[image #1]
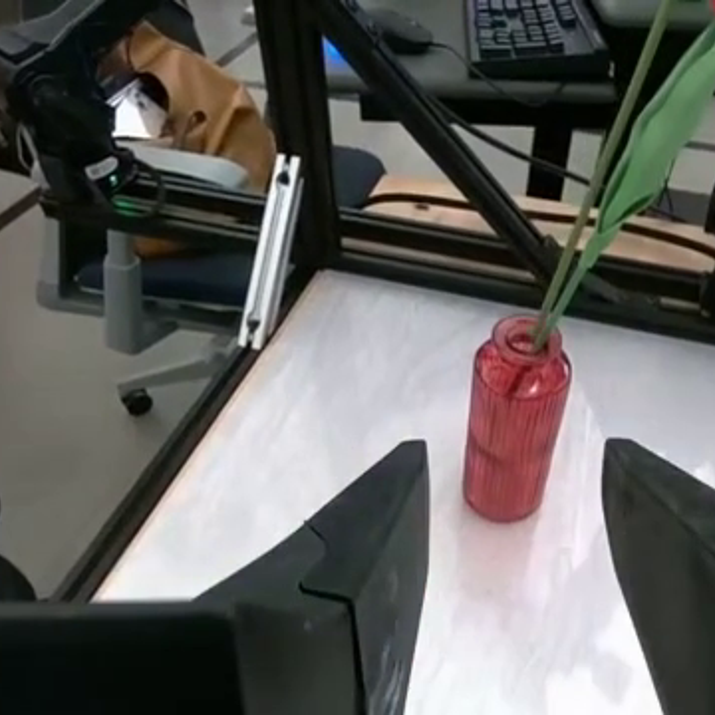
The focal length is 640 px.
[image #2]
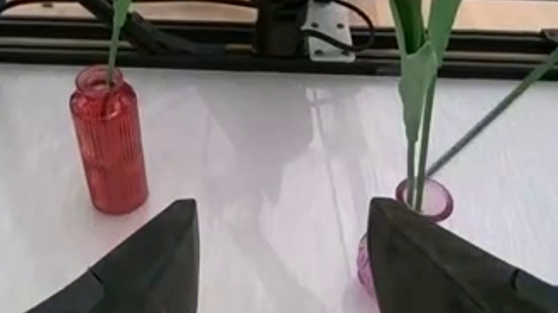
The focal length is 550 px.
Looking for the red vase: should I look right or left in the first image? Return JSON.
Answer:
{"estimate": "right"}
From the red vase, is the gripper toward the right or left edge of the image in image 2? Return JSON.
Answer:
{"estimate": "right"}
